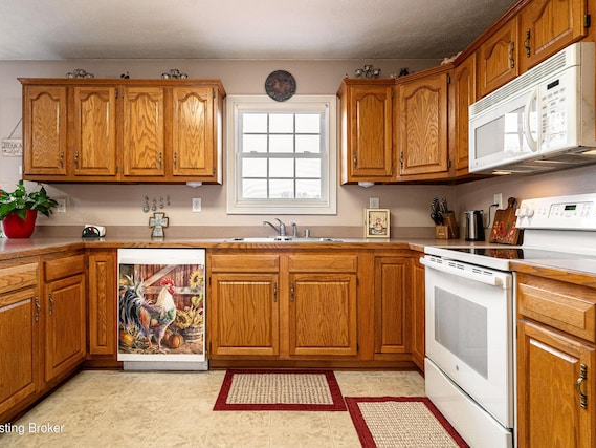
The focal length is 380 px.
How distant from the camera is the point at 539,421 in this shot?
1.36m

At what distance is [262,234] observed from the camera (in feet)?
10.7

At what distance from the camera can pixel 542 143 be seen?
1.75 m

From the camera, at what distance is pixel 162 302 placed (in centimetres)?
257

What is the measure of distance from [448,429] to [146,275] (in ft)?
6.63

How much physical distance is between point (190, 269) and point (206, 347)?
55 centimetres

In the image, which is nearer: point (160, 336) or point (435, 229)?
point (160, 336)

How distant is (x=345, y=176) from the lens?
3078mm

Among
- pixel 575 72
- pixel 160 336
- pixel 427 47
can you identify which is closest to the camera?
pixel 575 72

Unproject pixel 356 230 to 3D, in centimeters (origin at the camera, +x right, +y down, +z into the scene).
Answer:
(50, 5, 331)

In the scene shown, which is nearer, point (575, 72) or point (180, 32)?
point (575, 72)

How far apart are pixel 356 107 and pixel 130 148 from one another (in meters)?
1.77

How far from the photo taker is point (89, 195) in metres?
3.21

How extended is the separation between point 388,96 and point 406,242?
1147 millimetres

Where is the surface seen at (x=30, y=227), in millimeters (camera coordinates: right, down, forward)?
(-2166, 26, 3012)

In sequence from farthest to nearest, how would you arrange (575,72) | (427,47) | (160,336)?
1. (427,47)
2. (160,336)
3. (575,72)

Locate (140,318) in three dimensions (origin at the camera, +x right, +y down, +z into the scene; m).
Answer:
(-1.08, 0.64, 2.57)

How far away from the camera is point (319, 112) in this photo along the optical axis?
333 cm

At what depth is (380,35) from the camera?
9.51ft

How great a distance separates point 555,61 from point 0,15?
333 cm

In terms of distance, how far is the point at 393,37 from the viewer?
2.94m

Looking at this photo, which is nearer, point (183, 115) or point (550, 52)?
point (550, 52)

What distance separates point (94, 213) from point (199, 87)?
1411 mm
